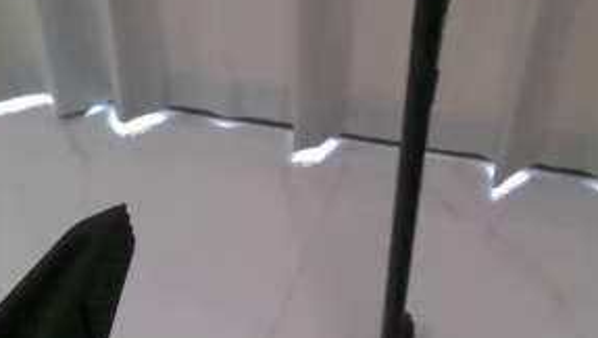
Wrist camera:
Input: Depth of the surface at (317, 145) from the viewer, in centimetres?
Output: Approximately 145.6 centimetres.
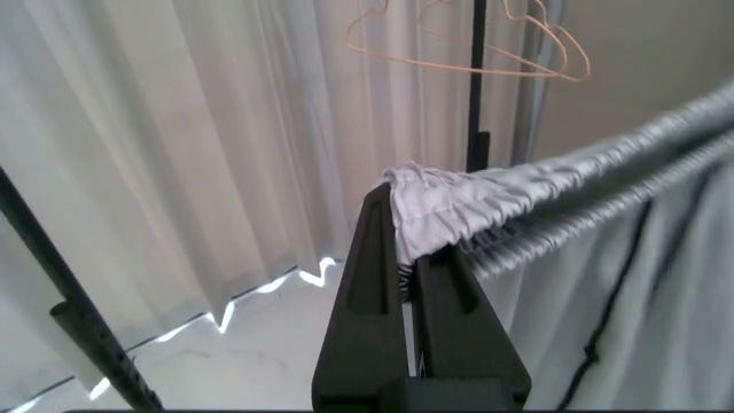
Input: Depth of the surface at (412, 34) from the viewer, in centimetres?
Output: Approximately 136.1 centimetres.
